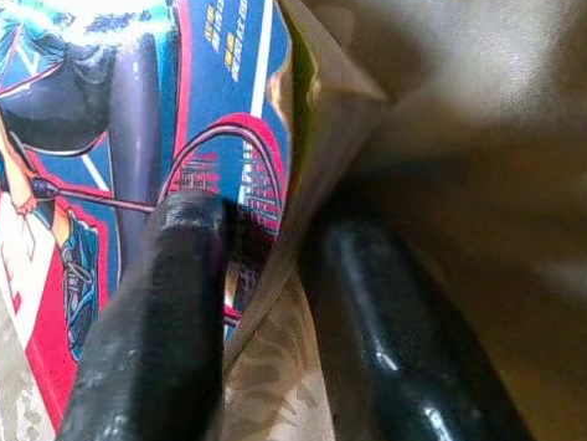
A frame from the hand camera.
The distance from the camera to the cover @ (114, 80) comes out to 120 millimeters.
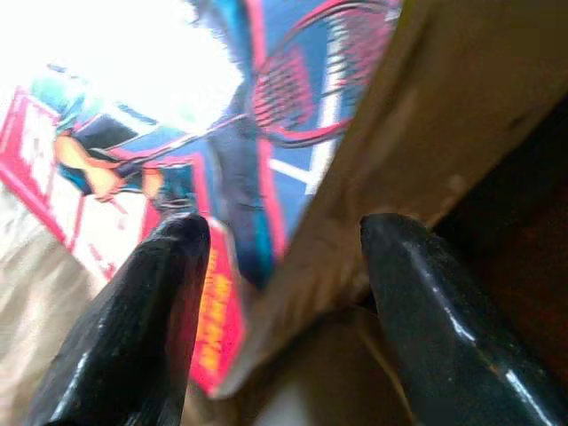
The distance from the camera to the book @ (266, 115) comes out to 112 millimeters.
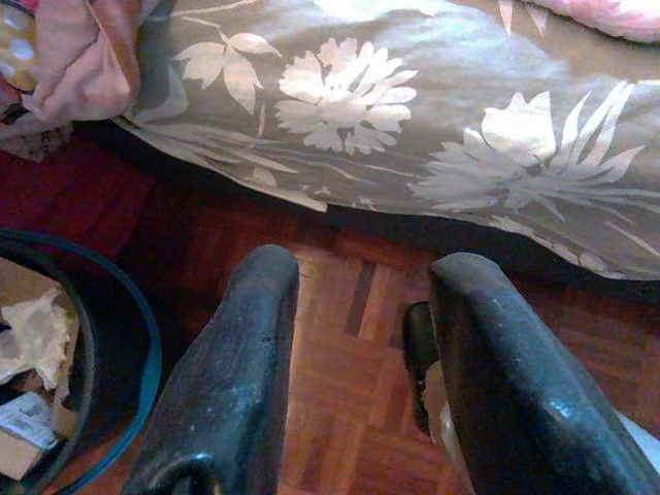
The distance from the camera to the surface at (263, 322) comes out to 66 millimeters.
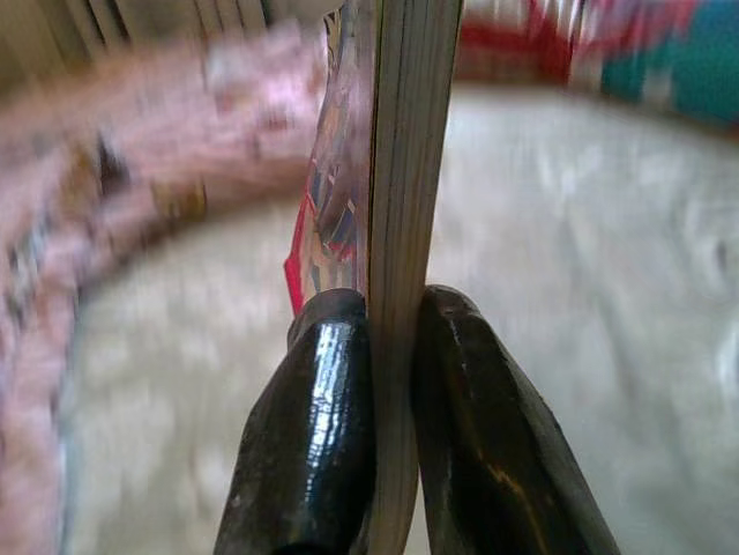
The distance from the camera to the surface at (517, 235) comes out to 574 millimeters.
